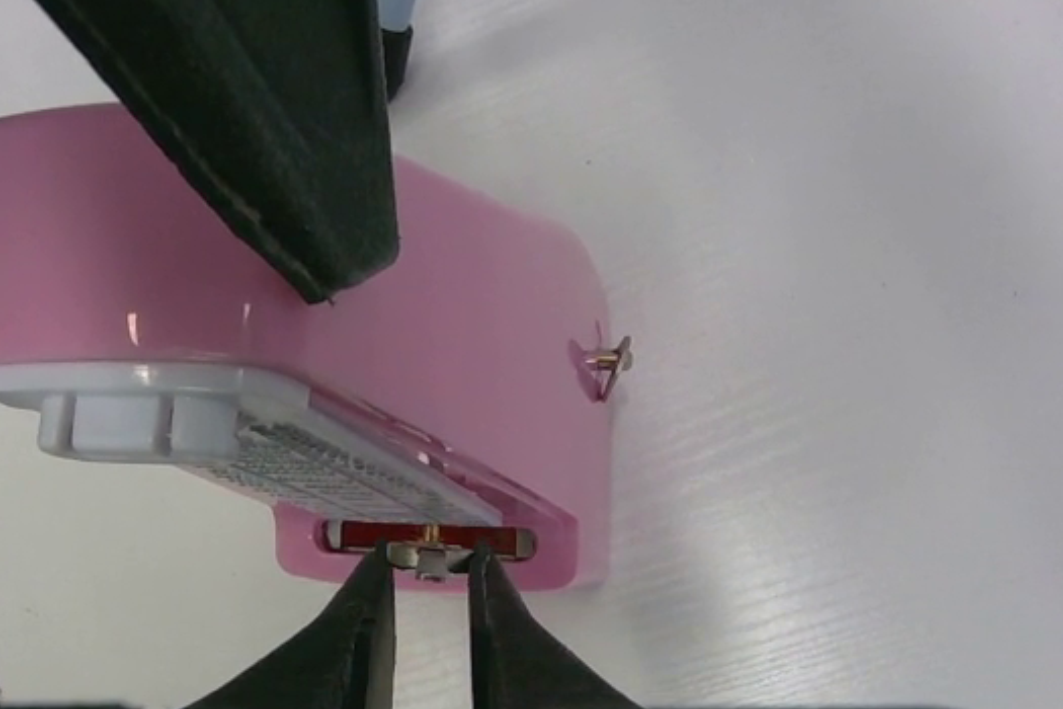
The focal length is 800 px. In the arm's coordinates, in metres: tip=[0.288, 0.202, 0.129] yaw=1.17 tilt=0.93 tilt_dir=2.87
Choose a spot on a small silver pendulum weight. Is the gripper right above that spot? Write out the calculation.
Small silver pendulum weight: at (426, 556)
Where the gripper would land: (508, 544)
Error right in the picture: about -0.010 m
Error up in the picture: about 0.001 m
Picture right, in the arm's axes = (cos(yaw), sin(yaw)) = (cos(1.17), sin(1.17)) = (0.390, 0.921)
Picture up, in the arm's axes = (-sin(yaw), cos(yaw)) = (-0.921, 0.390)
Move = error right * picture right + error up * picture up = -0.010 * (0.390, 0.921) + 0.001 * (-0.921, 0.390) = (-0.005, -0.009) m
New position = tip + move = (0.288, 0.202) + (-0.005, -0.009) = (0.283, 0.193) m
Distance to move = sqrt((-0.005)^2 + (-0.009)^2) = 0.010 m
Lined up (within 0.02 m)? 0.010 < 0.02, so yes
